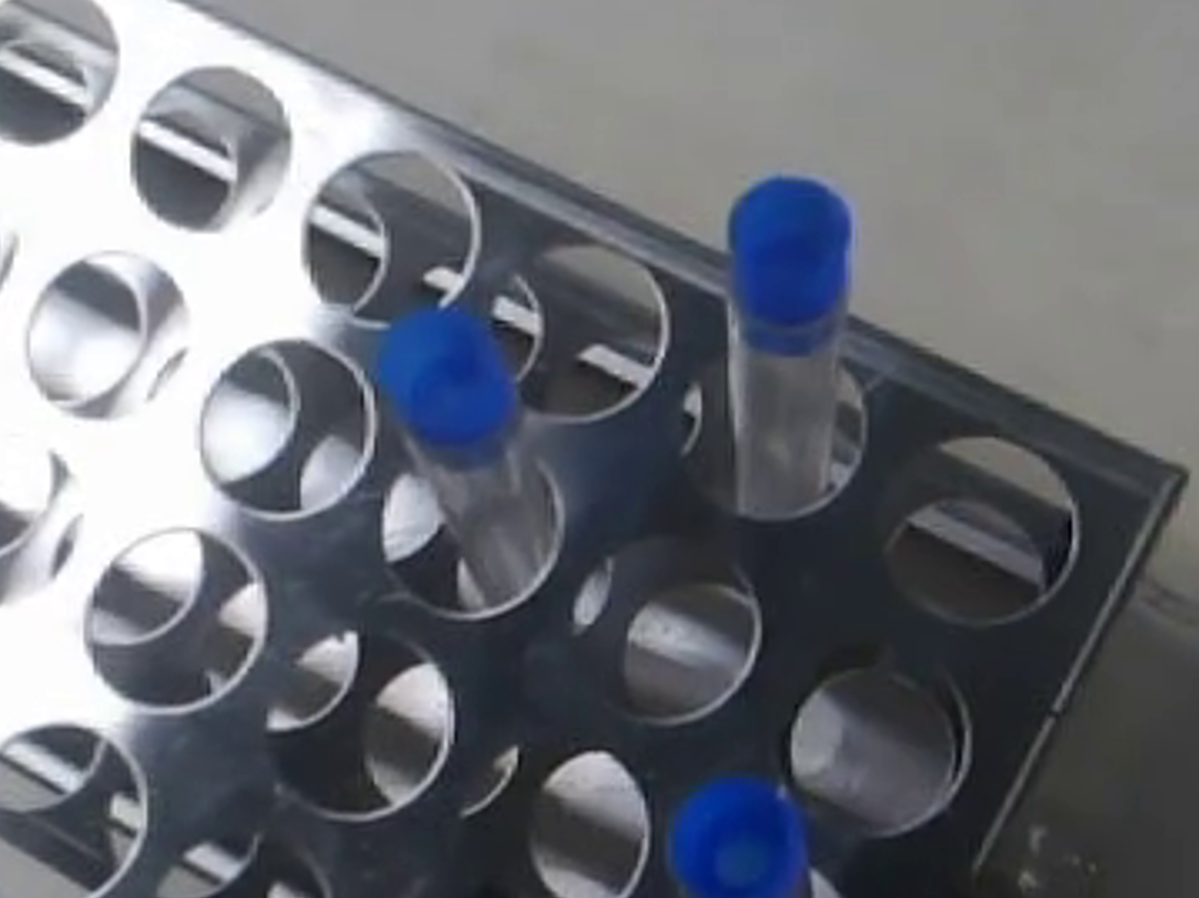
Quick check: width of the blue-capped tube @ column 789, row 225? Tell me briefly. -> The blue-capped tube @ column 789, row 225: about 11 mm.
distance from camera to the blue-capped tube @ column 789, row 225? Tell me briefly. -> Roughly 153 mm.
